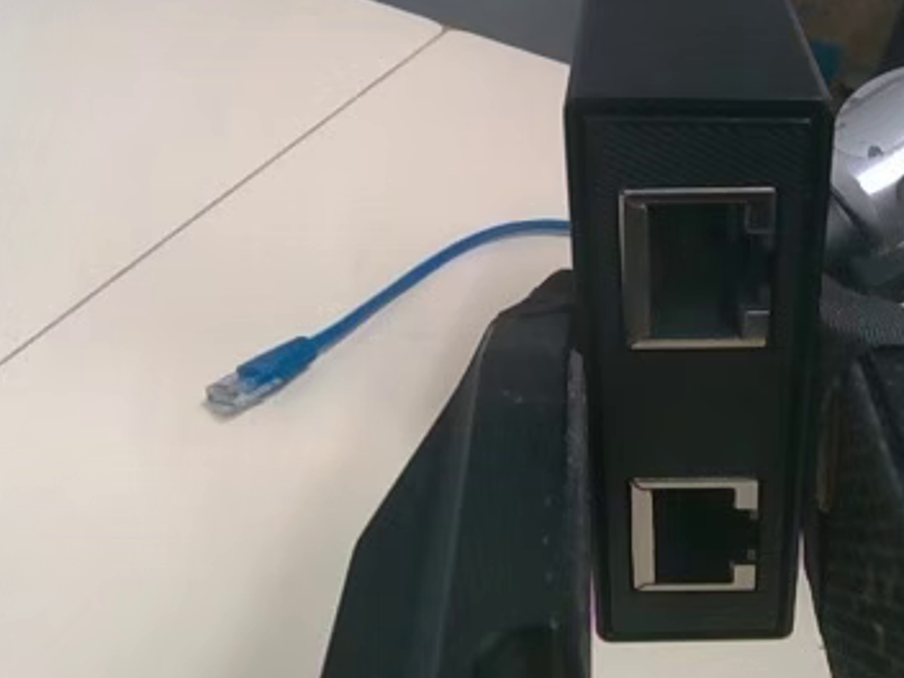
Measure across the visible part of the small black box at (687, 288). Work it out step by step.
True span ≈ 1.9 cm
Edges: (579, 288), (817, 288)
Span in pixels = 817 − 579 = 238 px
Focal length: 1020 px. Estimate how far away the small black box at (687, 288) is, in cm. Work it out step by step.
Distance from the camera = focal length × true span ÷ span in pixels = 1020 × 1.9 ÷ 238 = 8.1 cm
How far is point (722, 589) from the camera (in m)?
0.09
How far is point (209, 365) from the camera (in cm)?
33.7
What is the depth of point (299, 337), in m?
0.35
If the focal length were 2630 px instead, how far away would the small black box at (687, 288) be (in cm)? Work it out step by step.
Distance from the camera = focal length × true span ÷ span in pixels = 2630 × 1.9 ÷ 238 = 21.0 cm
